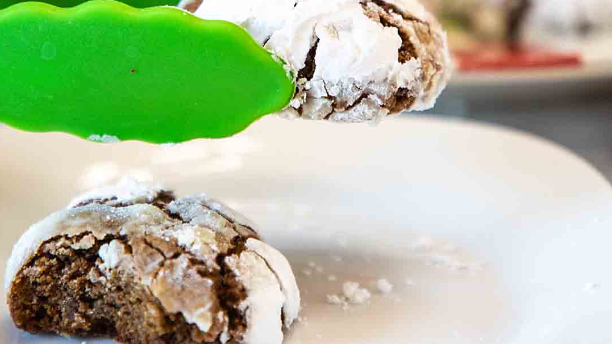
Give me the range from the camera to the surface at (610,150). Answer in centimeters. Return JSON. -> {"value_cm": 37.3}
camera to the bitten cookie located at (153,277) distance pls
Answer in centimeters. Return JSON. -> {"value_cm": 27.3}
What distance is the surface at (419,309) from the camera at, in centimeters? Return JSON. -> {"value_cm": 29.0}
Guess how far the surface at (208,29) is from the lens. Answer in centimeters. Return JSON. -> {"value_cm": 27.3}
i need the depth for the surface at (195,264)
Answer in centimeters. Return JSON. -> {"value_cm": 27.4}
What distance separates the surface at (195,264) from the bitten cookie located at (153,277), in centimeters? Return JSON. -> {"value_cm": 0.7}
